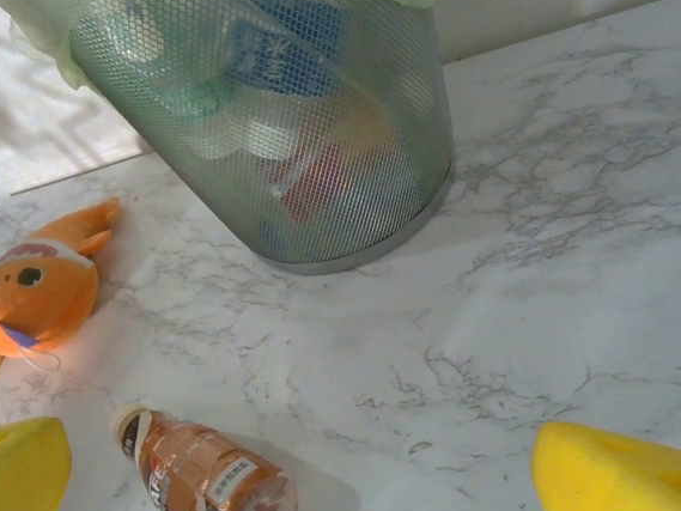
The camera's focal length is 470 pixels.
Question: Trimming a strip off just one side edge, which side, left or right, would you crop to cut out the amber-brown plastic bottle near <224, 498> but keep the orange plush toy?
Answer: right

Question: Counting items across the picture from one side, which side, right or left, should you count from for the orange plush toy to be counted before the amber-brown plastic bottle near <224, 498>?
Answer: left

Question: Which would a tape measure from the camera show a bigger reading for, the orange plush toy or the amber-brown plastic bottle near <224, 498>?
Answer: the orange plush toy

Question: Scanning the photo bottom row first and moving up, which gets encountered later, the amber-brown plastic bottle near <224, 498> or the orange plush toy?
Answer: the orange plush toy

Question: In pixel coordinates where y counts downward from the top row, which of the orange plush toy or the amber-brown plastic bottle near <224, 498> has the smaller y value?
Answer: the orange plush toy

